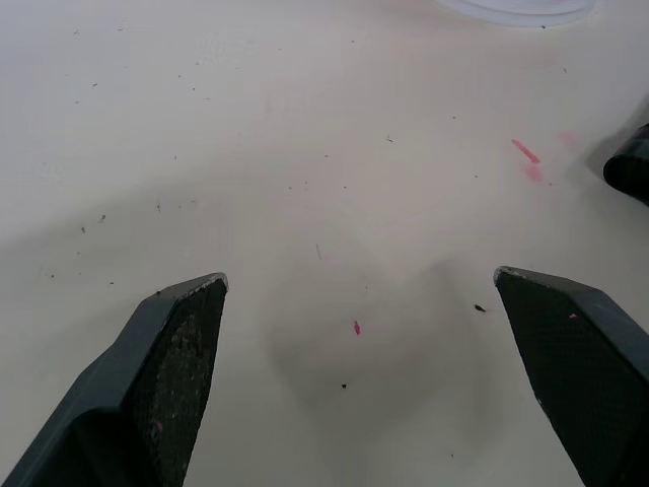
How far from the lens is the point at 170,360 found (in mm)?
67

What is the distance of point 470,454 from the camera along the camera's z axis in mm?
91

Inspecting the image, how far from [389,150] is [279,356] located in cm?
8.4

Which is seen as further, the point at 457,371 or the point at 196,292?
the point at 457,371

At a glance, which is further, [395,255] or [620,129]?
[620,129]

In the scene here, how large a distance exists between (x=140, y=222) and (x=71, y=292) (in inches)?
1.07

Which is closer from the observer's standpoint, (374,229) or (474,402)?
(474,402)

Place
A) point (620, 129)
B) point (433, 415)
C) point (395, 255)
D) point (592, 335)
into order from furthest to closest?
point (620, 129), point (395, 255), point (433, 415), point (592, 335)

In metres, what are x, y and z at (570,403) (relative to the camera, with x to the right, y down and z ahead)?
(0.045, 0.029, 0.073)

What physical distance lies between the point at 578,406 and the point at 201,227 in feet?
0.34

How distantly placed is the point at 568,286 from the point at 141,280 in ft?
0.34

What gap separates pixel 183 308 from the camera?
0.243 ft

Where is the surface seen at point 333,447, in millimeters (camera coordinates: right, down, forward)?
(2, 47, 92)

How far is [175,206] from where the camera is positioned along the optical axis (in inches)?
4.98

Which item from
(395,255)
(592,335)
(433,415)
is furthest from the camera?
(395,255)

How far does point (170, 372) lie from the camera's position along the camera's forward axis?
0.221ft

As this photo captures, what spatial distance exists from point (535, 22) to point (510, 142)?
9.7 cm

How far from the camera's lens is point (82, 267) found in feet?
0.37

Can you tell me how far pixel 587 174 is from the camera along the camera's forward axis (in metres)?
0.15

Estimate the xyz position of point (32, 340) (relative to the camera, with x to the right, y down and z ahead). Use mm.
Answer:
(-73, 24, 100)

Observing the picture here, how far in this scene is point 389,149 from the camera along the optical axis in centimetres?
14.7

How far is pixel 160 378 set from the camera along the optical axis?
64 millimetres

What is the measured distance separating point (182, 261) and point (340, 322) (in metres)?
0.05
